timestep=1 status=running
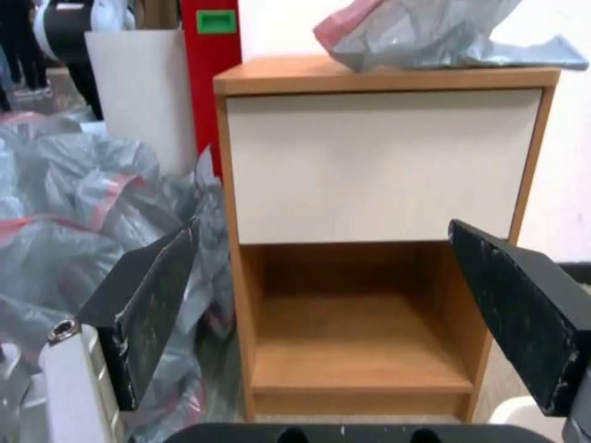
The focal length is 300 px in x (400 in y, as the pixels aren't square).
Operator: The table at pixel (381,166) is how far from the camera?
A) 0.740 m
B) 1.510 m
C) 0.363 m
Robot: C
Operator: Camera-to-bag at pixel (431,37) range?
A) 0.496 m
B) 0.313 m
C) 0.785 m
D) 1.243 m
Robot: B
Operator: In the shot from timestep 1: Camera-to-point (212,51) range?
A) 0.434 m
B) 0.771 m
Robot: B
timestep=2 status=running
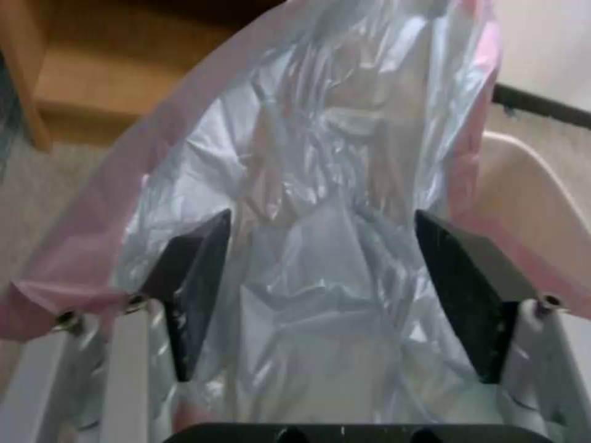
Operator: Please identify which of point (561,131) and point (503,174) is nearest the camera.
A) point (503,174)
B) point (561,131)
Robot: A
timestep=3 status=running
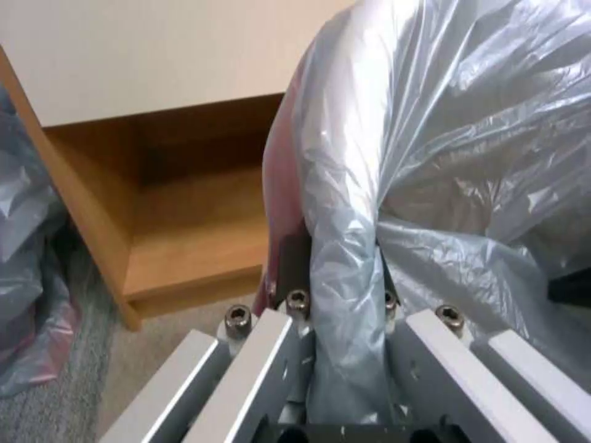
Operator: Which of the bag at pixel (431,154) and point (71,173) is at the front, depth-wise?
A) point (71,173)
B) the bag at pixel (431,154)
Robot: B
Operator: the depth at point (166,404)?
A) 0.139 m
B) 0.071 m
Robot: B
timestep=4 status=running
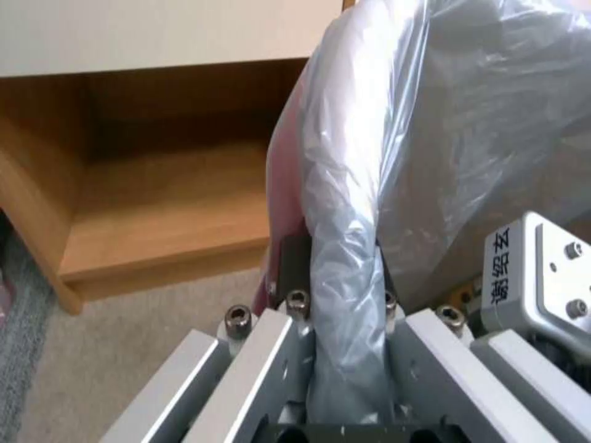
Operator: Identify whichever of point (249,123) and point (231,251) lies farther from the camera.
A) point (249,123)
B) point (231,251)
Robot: A
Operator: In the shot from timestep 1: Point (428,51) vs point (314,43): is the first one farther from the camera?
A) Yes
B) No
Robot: B
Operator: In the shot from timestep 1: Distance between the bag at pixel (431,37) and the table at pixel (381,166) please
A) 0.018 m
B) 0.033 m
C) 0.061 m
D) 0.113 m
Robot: D
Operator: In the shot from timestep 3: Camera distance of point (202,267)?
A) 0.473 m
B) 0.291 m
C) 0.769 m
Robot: A
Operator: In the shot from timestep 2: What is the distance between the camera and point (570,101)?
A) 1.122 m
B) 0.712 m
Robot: A
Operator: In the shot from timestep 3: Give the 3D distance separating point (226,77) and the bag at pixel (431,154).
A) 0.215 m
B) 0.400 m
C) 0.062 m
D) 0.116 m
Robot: A
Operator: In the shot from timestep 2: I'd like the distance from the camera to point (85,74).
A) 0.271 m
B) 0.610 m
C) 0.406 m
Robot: C
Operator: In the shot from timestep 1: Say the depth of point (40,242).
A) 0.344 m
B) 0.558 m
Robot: A
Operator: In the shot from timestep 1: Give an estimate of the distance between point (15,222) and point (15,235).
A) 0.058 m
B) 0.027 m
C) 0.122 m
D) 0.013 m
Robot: B
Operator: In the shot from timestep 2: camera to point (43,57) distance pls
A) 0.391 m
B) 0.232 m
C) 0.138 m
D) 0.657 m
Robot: A
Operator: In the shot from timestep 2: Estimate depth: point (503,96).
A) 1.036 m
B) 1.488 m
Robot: A
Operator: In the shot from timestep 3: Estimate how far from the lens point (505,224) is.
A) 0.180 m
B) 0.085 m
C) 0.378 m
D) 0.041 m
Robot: A
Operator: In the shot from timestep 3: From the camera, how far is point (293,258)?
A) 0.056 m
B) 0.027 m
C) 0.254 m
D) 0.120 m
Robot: D
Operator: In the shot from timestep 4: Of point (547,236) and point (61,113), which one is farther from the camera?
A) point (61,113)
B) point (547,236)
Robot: A
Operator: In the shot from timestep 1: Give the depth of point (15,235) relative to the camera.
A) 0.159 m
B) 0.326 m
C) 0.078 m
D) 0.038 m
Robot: B
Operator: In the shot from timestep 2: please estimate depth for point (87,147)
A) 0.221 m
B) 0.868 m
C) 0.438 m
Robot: C
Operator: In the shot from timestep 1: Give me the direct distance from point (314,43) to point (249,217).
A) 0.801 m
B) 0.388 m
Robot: B
